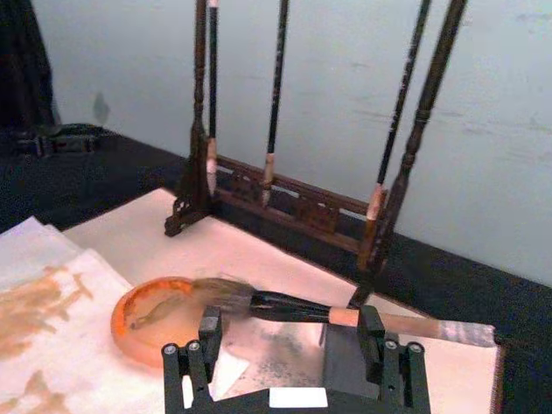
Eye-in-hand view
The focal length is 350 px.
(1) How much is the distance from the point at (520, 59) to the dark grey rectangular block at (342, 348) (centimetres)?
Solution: Close to 35.9 cm.
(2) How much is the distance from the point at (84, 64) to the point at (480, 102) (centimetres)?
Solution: Close to 81.3 cm.
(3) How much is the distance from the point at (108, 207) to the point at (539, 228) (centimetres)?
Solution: Close to 57.8 cm.
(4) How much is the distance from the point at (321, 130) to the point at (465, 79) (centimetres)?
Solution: Close to 20.2 cm.
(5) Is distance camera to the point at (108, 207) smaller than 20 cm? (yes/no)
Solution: no
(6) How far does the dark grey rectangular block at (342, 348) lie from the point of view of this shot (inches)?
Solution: The dark grey rectangular block at (342, 348) sits about 10.5 in away.
